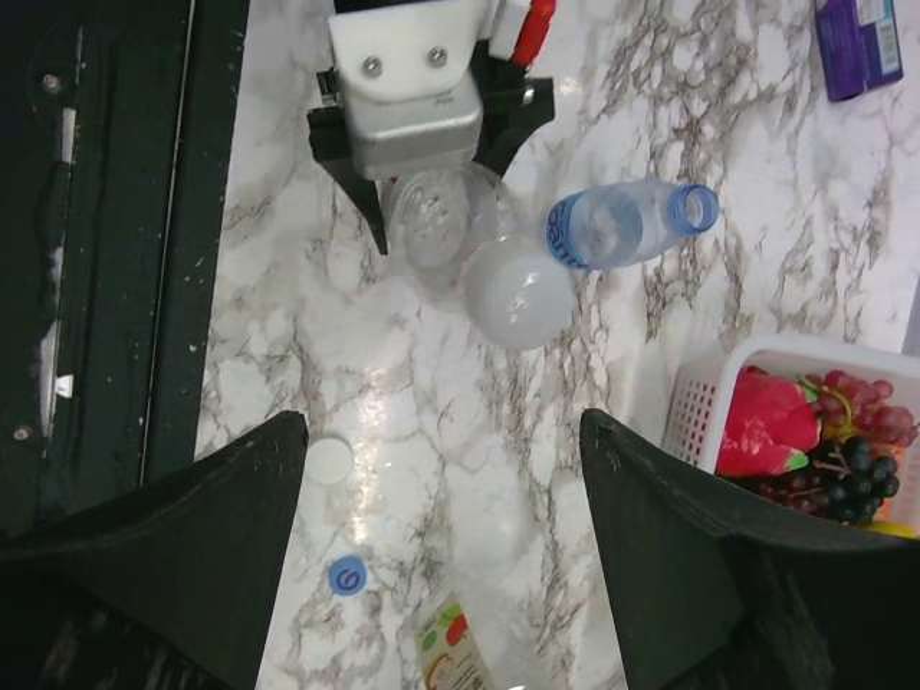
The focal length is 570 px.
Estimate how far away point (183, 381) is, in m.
0.43
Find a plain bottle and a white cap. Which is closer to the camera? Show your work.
Plain bottle: pixel (611, 226), depth ≈ 38.5 cm
White cap: pixel (519, 298), depth ≈ 17.0 cm
Depths: 17.0 < 38.5
Closer to the camera: white cap
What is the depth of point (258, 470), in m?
0.12
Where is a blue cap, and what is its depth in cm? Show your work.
Position in the image: (350, 571)
Endpoints: (347, 557), (347, 595)
Apparent size = 595 - 557 = 38 px
True size ≈ 3.3 cm
Distance = focal length × true size / apparent size = 570 × 3.3 / 38 = 49.5 cm
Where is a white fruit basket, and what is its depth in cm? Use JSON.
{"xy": [705, 387], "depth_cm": 48.0}
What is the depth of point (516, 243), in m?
0.17
